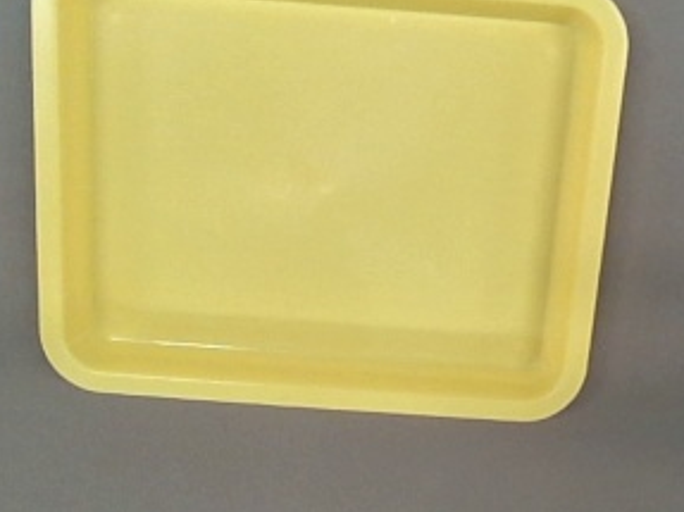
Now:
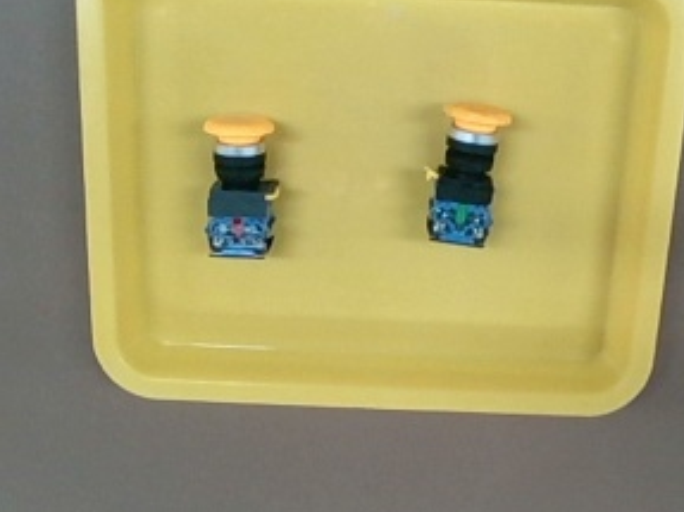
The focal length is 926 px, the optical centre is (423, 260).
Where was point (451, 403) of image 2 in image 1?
[389, 405]
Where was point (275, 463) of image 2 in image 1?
[218, 461]
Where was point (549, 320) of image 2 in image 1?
[488, 327]
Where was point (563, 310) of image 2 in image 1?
[502, 318]
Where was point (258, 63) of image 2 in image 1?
[208, 68]
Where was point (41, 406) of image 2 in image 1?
out of view
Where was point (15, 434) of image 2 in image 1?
out of view
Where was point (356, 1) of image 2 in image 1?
[303, 11]
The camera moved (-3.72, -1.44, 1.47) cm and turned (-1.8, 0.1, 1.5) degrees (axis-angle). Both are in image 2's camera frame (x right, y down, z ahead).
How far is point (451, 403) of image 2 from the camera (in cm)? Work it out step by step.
Match in image 1: (389, 405)
Lens distortion: small
Corrected for the turn = (389, 405) rotated by (1.8, -0.1, -1.5) degrees = (391, 376)
Shift in x = 391 - 451 = -60 px
Pixels from centre = 391 - 423 = -32 px
Depth = (focal length * move right - pixels from centre * move ahead) / shift = (926 * (-3.72) - (-32) * 1.47) / (-60) = (-3444.72 - (-47.04)) / (-60) = -3397.68 / (-60) = 56.6 cm
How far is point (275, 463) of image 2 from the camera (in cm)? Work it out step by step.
Match in image 1: (218, 461)
Lens distortion: small
Corrected for the turn = (218, 461) rotated by (1.8, -0.1, -1.5) degrees = (223, 436)
Shift in x = 223 - 275 = -52 px
Pixels from centre = 223 - 423 = -200 px
Depth = (focal length * move right - pixels from centre * move ahead) / shift = (926 * (-3.72) - (-200) * 1.47) / (-52) = (-3444.72 - (-294)) / (-52) = -3150.72 / (-52) = 60.6 cm
